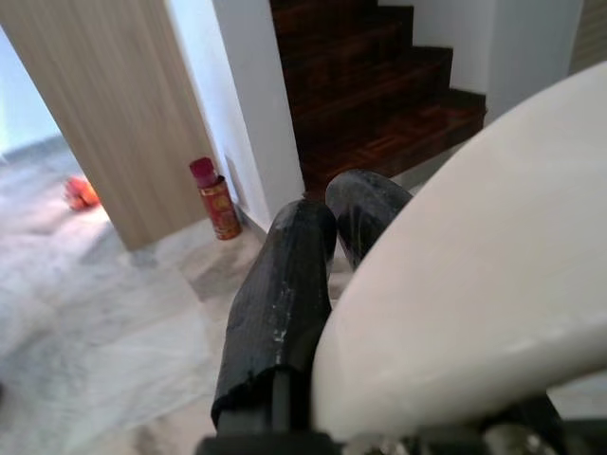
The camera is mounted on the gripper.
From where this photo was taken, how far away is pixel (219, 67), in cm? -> 97.9 cm.
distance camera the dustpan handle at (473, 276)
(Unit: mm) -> 70 mm.
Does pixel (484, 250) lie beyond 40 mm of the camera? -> Yes.
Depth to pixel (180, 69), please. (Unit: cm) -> 124.1 cm.
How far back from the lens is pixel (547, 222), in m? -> 0.064 m.
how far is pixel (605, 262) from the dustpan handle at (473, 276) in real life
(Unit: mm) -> 20 mm.
